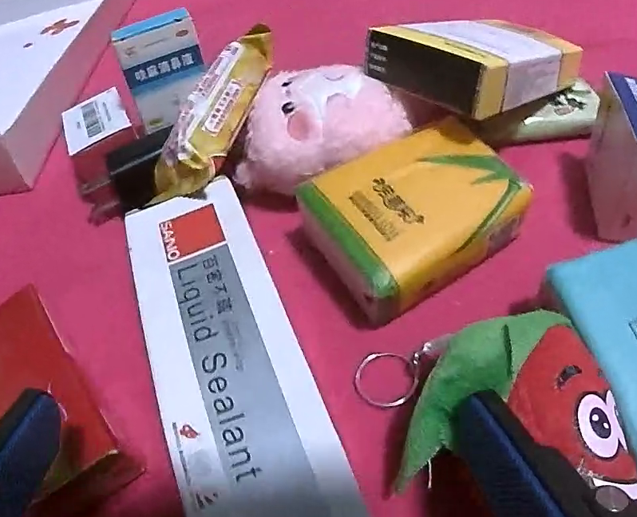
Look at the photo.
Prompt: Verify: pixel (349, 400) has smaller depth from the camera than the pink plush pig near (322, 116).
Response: yes

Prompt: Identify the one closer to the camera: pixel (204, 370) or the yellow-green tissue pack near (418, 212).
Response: pixel (204, 370)

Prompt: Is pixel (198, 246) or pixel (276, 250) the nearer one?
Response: pixel (198, 246)

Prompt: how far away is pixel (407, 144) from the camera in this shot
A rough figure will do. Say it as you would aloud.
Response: one hundred seventy-four millimetres

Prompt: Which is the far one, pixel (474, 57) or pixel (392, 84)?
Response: pixel (392, 84)

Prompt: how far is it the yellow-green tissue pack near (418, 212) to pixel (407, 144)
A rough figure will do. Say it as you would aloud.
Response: thirty-one millimetres

